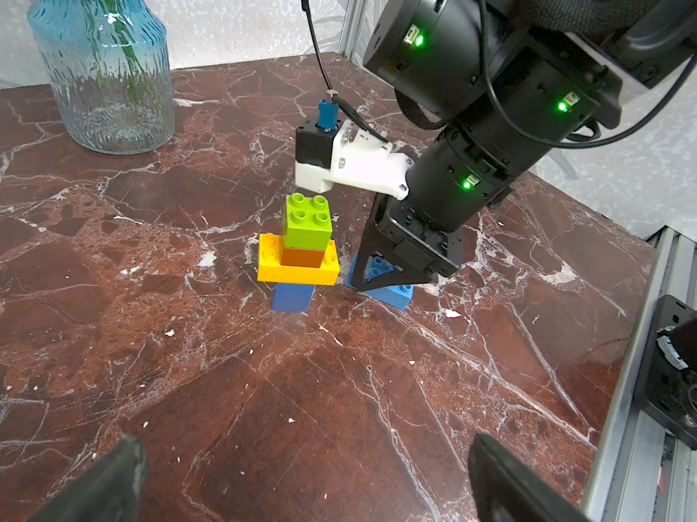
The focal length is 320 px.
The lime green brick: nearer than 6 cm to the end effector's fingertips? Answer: No.
